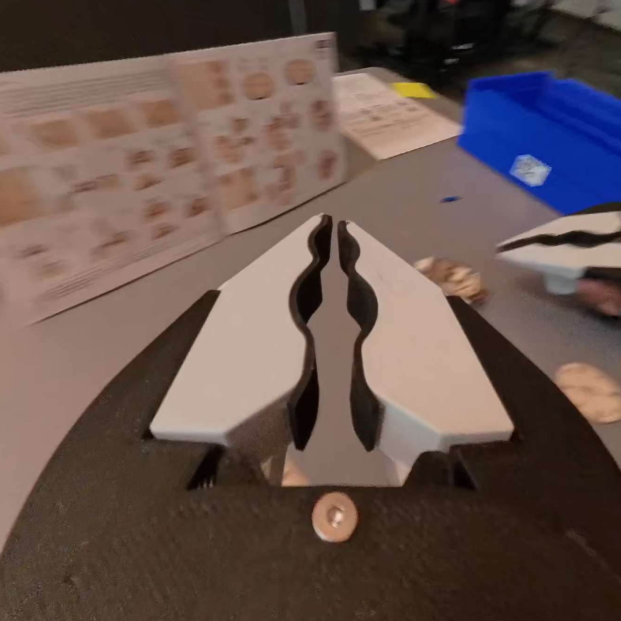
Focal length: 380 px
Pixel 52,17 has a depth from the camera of 26.0 cm.
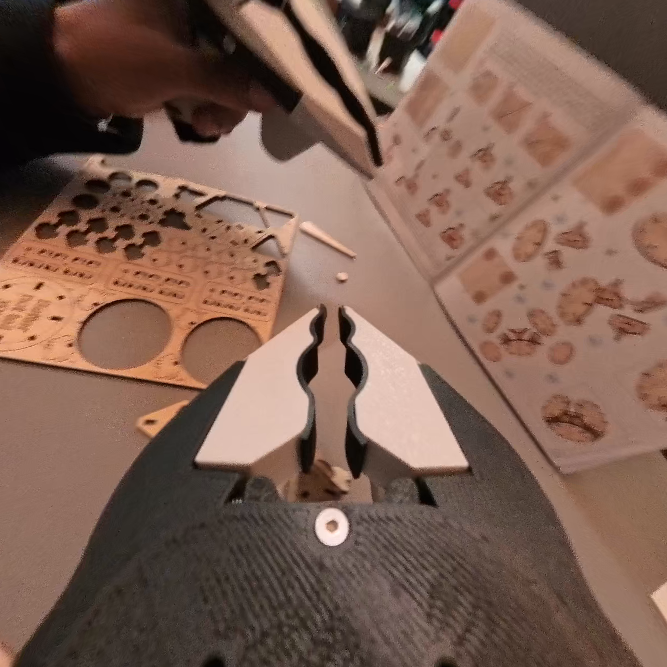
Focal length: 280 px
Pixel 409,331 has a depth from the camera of 24.8 cm.
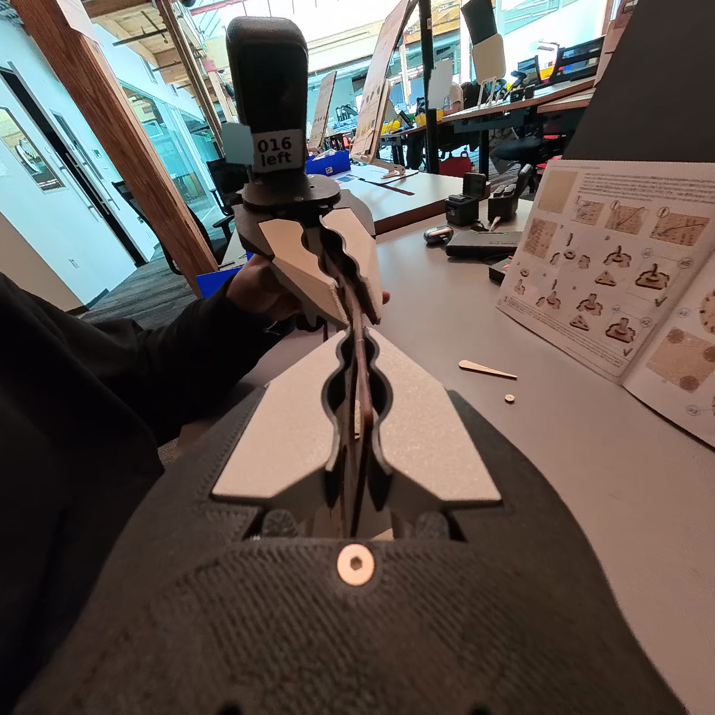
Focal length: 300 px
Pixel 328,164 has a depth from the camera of 186.1 cm.
